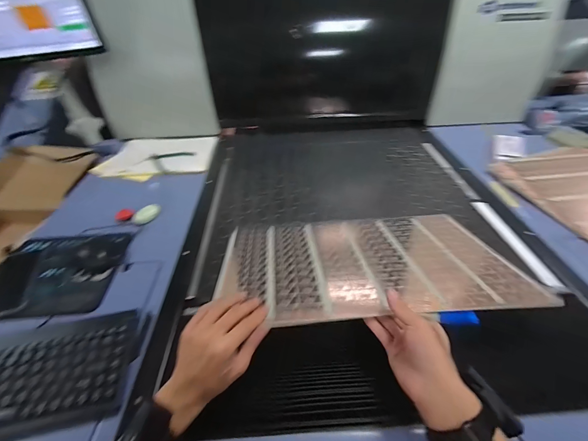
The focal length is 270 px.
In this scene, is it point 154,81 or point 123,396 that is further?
point 154,81

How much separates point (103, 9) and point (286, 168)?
677 mm

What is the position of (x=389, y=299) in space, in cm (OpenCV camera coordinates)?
(12.9, 10.7, 37.2)

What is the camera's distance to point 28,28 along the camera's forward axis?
677 mm

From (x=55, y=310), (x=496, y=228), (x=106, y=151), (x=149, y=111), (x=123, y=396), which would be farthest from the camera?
(x=149, y=111)

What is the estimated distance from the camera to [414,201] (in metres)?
0.70

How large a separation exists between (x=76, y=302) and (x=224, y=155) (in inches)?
22.38

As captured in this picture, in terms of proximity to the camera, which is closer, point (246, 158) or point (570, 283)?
point (570, 283)

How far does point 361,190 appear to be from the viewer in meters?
0.77

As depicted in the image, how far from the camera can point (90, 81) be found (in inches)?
35.37

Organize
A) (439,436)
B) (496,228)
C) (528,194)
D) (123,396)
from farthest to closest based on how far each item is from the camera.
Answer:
(528,194)
(496,228)
(123,396)
(439,436)

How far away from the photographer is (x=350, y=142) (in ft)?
3.14

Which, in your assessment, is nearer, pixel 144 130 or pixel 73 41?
pixel 73 41

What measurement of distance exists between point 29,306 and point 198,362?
0.40 m

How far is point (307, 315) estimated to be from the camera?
15.36 inches

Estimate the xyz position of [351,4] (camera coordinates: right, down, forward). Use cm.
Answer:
(30.8, -117.4, 148.8)

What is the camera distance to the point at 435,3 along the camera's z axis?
1.38 meters

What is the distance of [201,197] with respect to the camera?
749 millimetres

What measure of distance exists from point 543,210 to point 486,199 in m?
0.13

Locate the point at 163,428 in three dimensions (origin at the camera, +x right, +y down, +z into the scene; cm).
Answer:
(-13.8, 22.0, 29.1)

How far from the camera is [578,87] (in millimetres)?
1538

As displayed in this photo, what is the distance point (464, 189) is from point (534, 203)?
157 millimetres

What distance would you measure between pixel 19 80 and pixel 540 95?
2.61 m
